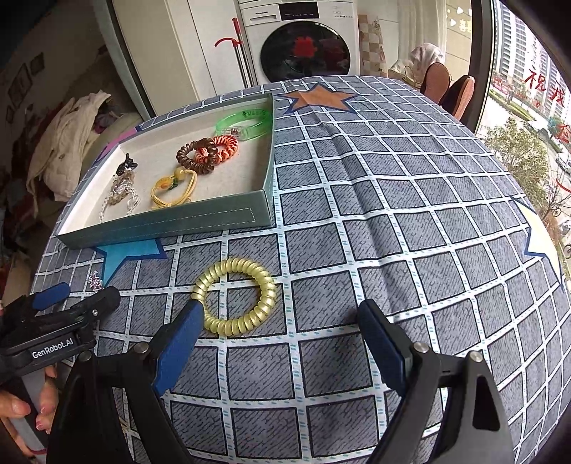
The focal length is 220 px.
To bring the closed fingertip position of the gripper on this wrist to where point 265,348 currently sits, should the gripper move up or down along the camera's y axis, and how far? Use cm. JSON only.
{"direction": "down", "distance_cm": 2.5}

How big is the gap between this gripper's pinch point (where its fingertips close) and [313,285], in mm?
23

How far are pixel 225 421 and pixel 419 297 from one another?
14.1 centimetres

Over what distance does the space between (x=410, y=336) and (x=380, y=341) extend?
0.043 m

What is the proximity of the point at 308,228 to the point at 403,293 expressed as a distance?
0.081 m

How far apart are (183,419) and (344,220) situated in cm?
17.9

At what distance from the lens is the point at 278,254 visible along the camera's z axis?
0.498ft

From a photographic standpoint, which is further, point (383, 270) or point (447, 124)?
point (447, 124)

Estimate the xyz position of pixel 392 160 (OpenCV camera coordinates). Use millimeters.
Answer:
(115, -85, 190)

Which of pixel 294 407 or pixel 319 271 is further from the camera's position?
pixel 319 271

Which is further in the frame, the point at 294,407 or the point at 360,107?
the point at 360,107

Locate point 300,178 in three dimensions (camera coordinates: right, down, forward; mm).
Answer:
(19, -59, 192)

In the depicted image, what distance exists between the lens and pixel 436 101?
21.70 inches

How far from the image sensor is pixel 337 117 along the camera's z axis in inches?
9.97

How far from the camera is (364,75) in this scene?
952 mm

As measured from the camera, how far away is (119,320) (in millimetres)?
139

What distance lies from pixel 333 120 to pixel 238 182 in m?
0.157

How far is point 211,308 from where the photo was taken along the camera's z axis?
0.451 feet

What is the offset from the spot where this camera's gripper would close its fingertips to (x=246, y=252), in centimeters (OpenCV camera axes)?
(-2.5, -3.0, 2.8)

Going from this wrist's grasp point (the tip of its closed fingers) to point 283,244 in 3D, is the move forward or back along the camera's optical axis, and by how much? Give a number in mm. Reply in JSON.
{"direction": "forward", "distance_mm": 27}

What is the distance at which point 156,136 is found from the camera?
11.45 inches

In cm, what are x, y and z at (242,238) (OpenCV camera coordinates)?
(-2.8, -0.4, 16.4)

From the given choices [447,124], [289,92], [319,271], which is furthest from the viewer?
[289,92]

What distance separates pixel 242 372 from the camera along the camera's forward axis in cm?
11.0

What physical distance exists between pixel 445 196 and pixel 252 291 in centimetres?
18.6

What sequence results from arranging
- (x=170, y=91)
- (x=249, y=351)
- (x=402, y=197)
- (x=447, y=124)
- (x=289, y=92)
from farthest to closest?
1. (x=170, y=91)
2. (x=289, y=92)
3. (x=447, y=124)
4. (x=402, y=197)
5. (x=249, y=351)

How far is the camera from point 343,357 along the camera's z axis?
0.353 ft
